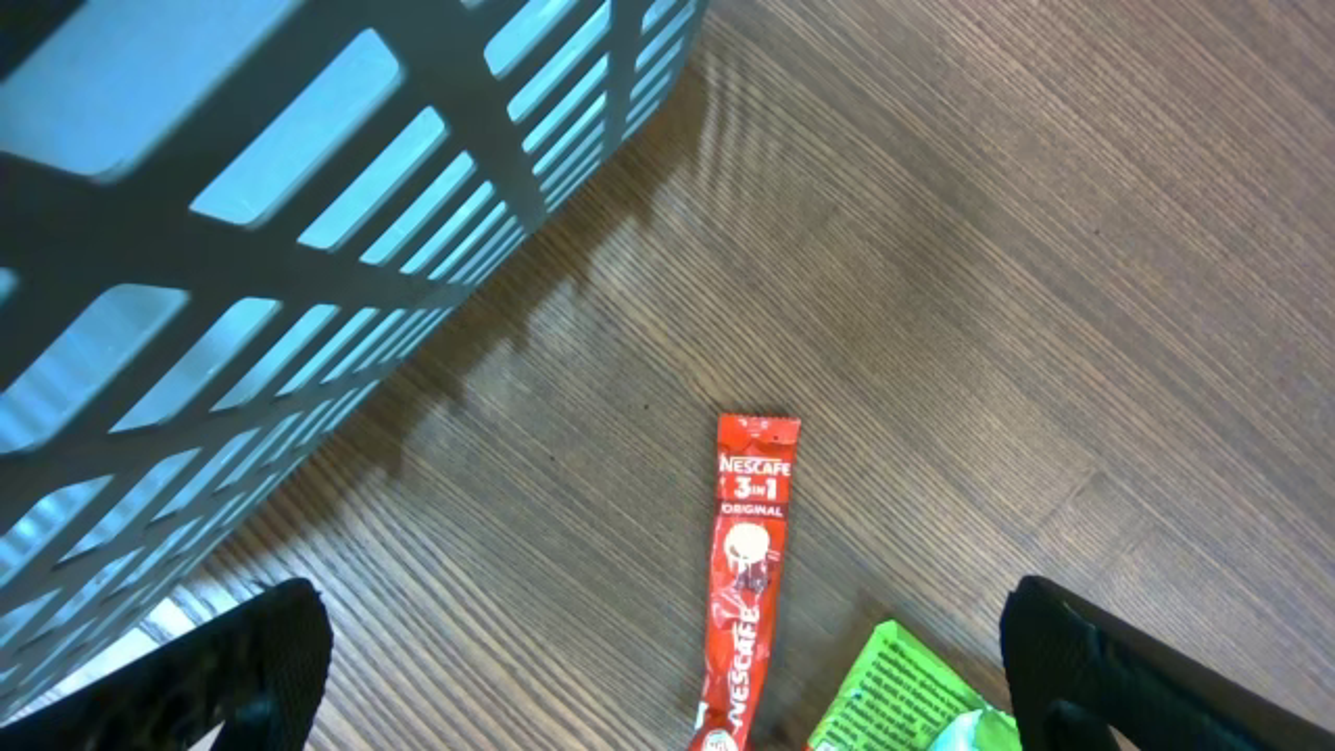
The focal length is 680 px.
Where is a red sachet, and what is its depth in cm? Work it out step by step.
Location: (758, 439)
Endpoints: (710, 581), (776, 588)
Span in pixels = sqrt((776 - 710)**2 + (588 - 581)**2) = 66 px
Real span ~ 2.8 cm
Depth = focal length * real span / span in pixels = 680 * 2.8 / 66 = 28.8 cm
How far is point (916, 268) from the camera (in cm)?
29.5
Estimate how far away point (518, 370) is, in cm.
28.8
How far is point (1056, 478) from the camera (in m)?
0.30
